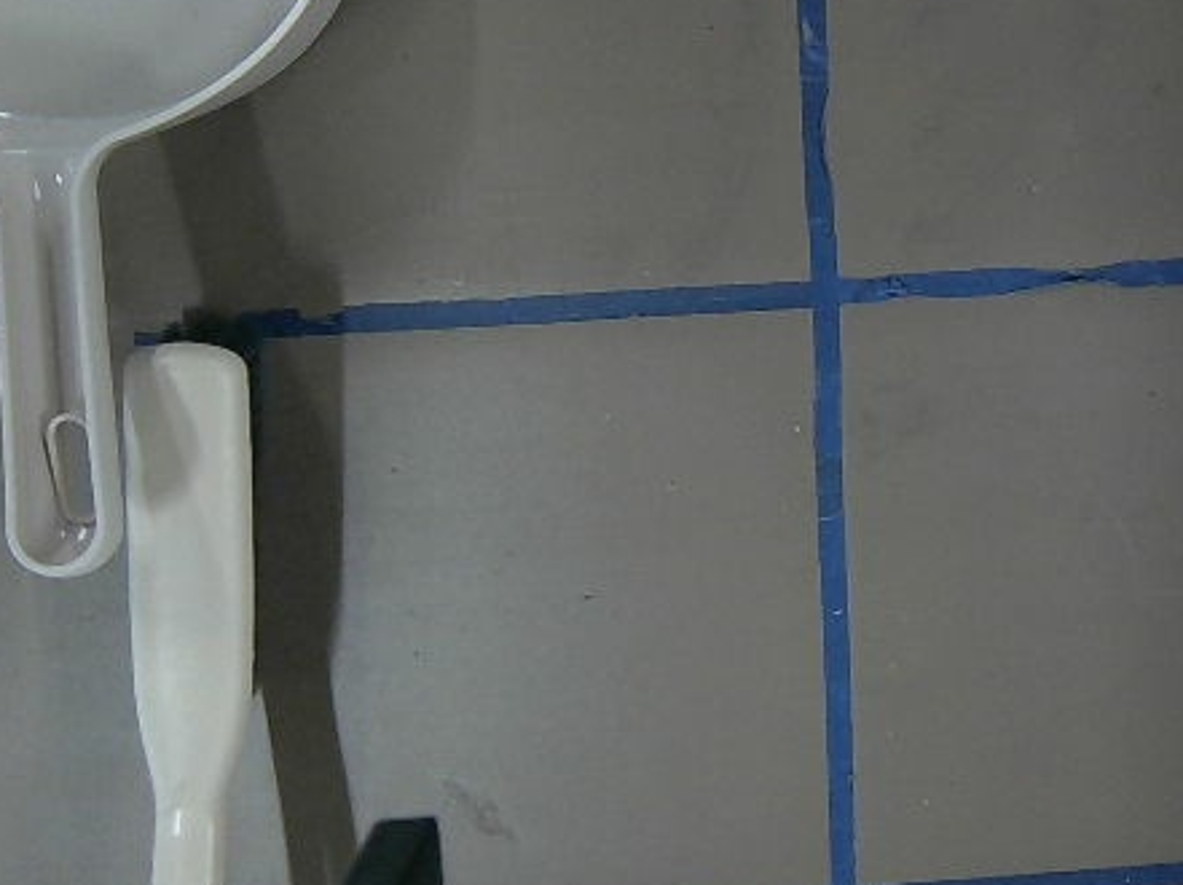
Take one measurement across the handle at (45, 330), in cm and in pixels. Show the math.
Real size ≈ 12.7 cm
Endpoints: (35, 153), (61, 576)
Size in pixels = √((61 − 35)² + (576 − 153)²) = 424 px
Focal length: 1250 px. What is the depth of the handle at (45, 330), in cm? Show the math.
Distance = focal length × real size / size in pixels = 1250 × 12.7 / 424 = 37.4 cm
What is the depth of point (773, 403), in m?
0.46
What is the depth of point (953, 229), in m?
0.46
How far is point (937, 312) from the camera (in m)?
0.46
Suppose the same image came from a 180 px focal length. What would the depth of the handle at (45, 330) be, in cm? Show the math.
Distance = focal length × real size / size in pixels = 180 × 12.7 / 424 = 5.4 cm
